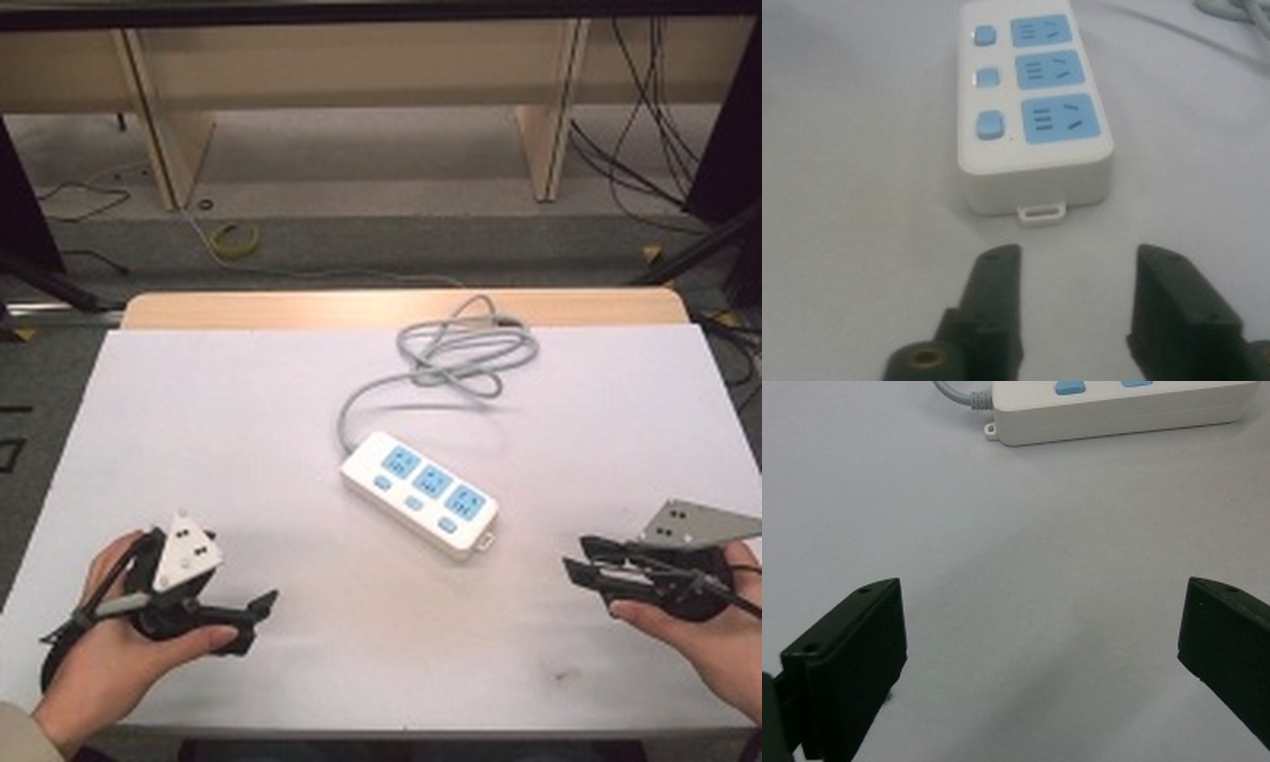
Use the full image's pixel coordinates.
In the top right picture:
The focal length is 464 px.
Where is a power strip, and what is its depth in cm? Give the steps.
Position in the image: (1035, 107)
Endpoints: (958, 111), (1103, 111)
Size in pixels = 1103 - 958 = 145 px
Real size ≈ 7.1 cm
Depth = focal length · real size / size in pixels = 464 · 7.1 / 145 = 22.7 cm
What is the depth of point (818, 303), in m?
0.200
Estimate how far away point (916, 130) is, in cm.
26.7
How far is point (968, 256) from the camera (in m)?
0.211
